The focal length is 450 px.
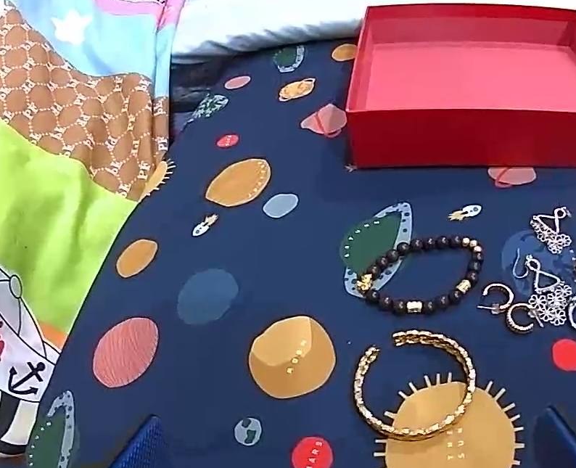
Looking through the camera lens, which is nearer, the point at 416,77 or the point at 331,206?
the point at 331,206

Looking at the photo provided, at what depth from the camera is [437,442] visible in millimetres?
180

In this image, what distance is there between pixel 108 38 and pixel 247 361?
46.7 centimetres

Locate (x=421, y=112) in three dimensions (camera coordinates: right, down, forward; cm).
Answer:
(8.4, -8.0, 27.2)

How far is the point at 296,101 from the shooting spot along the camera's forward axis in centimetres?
41.6

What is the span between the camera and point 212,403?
0.221 meters

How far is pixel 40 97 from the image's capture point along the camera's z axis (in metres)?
0.398

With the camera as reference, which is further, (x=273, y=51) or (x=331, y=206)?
(x=273, y=51)

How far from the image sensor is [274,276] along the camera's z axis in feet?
0.888

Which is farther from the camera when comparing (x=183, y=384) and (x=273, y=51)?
(x=273, y=51)

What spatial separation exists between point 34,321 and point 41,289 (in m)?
0.028

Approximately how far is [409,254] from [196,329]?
0.134 metres

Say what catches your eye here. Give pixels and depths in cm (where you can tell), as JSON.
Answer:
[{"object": "empty red box", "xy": [500, 114], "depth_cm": 25.8}, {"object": "dark bead bracelet", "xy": [424, 273]}, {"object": "gold cuff bracelet", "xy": [413, 384]}]

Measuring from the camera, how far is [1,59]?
0.379 metres

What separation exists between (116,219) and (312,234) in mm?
218

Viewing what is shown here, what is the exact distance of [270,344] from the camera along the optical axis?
0.781 feet

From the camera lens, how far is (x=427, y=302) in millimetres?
228

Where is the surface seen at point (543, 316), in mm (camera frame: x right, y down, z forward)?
(136, 42, 208)
